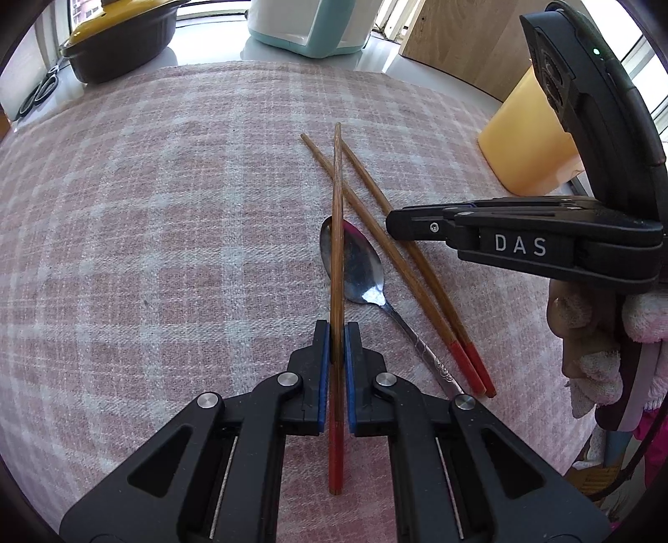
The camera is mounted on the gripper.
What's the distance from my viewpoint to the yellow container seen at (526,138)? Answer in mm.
I'd estimate 181 mm.

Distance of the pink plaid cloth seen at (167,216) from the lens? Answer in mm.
The pink plaid cloth seen at (167,216) sits about 125 mm away.

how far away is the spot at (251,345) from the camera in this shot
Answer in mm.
It's 117 mm away.

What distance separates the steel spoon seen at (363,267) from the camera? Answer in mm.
Depth: 146 mm.

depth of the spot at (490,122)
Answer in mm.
Around 228 mm.

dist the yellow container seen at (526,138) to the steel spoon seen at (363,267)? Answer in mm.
Roughly 220 mm in a straight line.

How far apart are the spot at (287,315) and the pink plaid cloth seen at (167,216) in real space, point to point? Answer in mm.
The distance is about 92 mm.

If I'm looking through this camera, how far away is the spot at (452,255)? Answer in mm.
The spot at (452,255) sits about 172 mm away.

